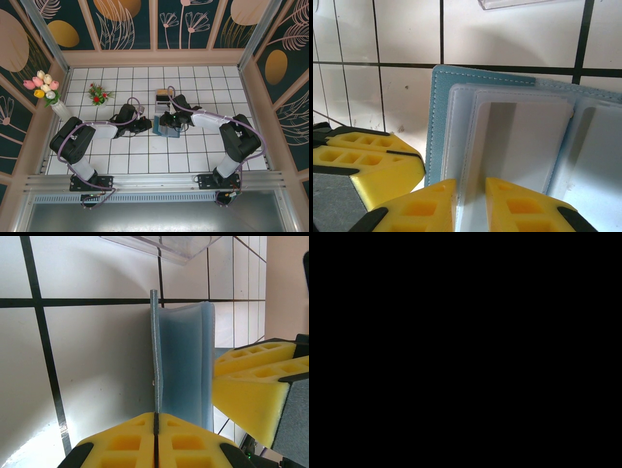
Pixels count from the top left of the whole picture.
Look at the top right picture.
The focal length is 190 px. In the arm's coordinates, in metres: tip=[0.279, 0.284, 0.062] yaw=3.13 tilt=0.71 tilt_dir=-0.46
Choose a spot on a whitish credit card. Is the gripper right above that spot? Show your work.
Whitish credit card: pixel (530, 140)
Where the gripper would land: (471, 188)
Error right in the picture ≈ 0.022 m
Error up in the picture ≈ 0.023 m
Picture right, in the arm's axes = (cos(yaw), sin(yaw)) = (cos(3.13), sin(3.13)) = (-1.000, 0.012)
Picture up, in the arm's axes = (-sin(yaw), cos(yaw)) = (-0.012, -1.000)
Move = error right × picture right + error up × picture up = 0.022 × (-1.000, 0.012) + 0.023 × (-0.012, -1.000) = (-0.022, -0.023) m
Target = tip + move = (0.279, 0.284) + (-0.022, -0.023) = (0.257, 0.261) m
Length of the move = √((-0.022)² + (-0.023)²) = 0.032 m
Lined up (within 0.02 m)? 0.032 ≥ 0.02, so no
